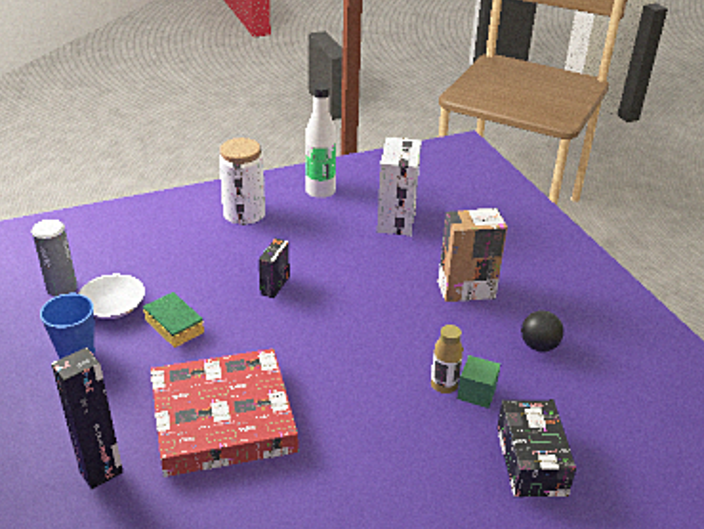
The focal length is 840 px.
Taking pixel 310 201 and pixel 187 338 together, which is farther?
pixel 310 201

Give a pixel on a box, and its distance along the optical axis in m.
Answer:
[535, 447], 1.139 m

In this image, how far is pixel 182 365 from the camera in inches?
50.03

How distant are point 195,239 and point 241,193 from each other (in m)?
0.123

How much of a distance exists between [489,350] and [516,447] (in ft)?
0.850

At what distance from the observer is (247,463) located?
1.177 m

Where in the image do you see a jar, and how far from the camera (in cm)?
(243, 180), 157.0 cm

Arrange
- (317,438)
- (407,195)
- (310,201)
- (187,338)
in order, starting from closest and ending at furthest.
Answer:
1. (317,438)
2. (187,338)
3. (407,195)
4. (310,201)

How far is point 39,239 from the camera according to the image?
1.370m

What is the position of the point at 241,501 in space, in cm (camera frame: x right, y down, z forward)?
(-14.8, 31.6, 112.6)

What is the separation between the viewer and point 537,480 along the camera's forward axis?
3.691 feet

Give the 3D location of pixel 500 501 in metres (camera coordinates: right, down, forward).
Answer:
(0.199, 0.317, 1.140)

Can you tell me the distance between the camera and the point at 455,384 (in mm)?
1290

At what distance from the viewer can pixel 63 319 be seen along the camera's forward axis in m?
1.330

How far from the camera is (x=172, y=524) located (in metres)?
1.095

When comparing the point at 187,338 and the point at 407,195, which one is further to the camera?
the point at 407,195

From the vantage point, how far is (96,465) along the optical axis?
1.115 metres

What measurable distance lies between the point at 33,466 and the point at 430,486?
0.549m

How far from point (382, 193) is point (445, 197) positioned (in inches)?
8.22
